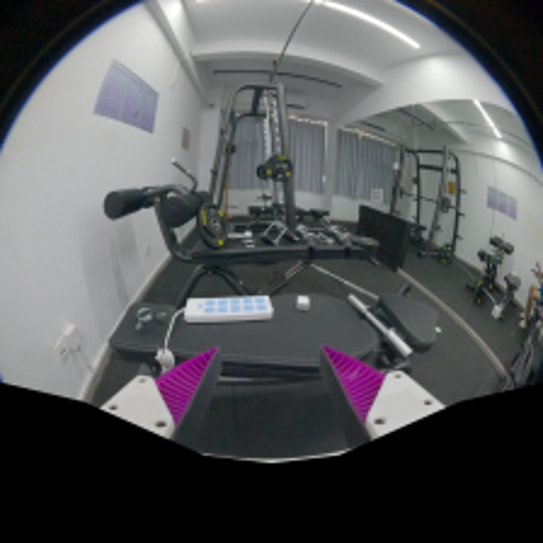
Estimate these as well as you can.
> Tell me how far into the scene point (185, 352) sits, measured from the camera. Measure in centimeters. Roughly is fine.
The camera is 53 cm from point (185, 352).
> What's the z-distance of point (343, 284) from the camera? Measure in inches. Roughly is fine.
Approximately 82 in.
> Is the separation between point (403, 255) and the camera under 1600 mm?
no
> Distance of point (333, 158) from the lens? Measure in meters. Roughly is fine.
That's 4.35 m.
